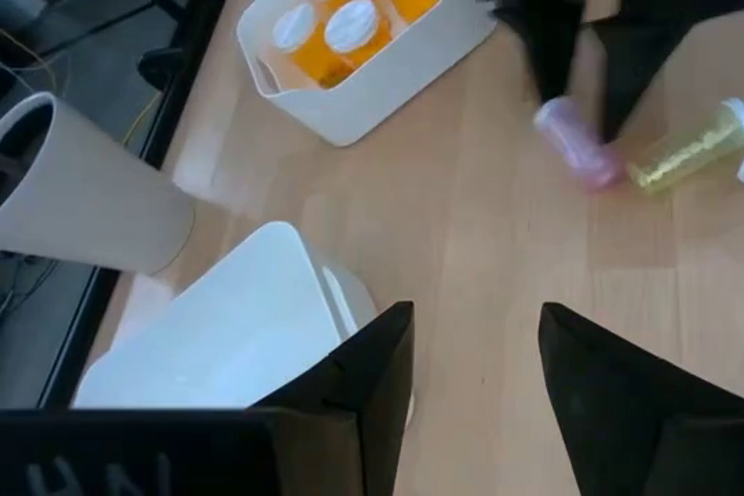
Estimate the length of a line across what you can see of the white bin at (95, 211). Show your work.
True size: about 11.6 cm
Opposite edges: (77, 260), (99, 130)
Size in pixels = sqrt((99 - 77)^2 + (260 - 130)^2) = 132 px
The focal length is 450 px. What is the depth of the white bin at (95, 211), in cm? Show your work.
Depth = focal length * true size / size in pixels = 450 * 11.6 / 132 = 39.5 cm
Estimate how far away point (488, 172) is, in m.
0.317
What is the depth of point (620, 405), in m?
0.067
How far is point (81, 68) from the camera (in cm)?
306.8
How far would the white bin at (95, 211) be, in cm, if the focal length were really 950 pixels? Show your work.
Depth = focal length * true size / size in pixels = 950 * 11.6 / 132 = 83.5 cm
